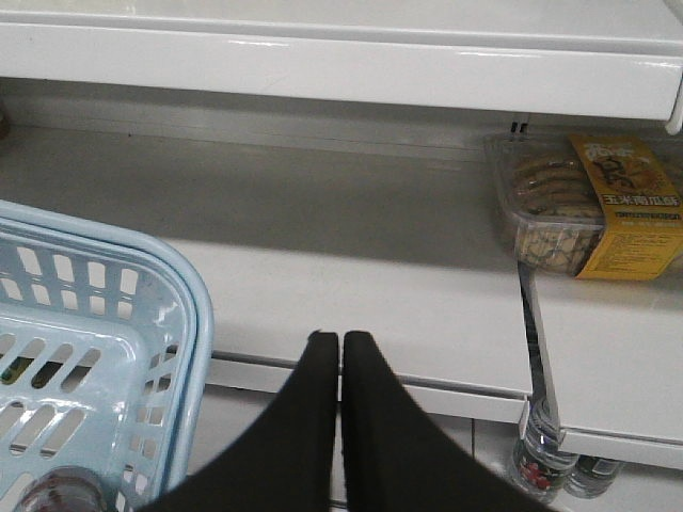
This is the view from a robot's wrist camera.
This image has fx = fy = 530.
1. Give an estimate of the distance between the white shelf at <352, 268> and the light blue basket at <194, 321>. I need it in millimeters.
311 millimetres.
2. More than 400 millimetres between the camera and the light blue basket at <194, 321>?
No.
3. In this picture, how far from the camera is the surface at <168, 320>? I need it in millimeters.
295 millimetres.
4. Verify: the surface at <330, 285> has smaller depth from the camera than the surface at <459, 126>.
Yes.
